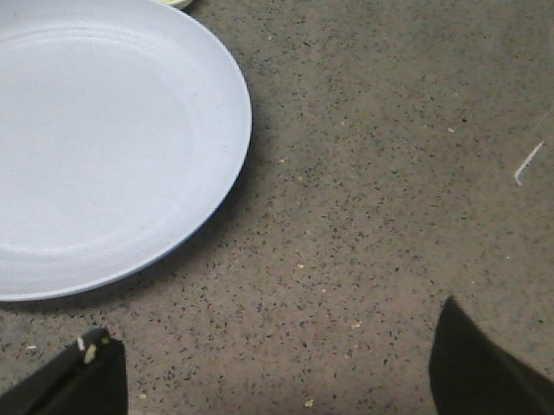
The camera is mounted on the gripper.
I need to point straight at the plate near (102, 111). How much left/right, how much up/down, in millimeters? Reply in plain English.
109 millimetres left and 29 millimetres up.
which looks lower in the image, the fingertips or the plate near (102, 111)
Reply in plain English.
The fingertips are lower in the image.
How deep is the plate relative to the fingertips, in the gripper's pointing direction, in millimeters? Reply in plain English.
Approx. 222 millimetres.
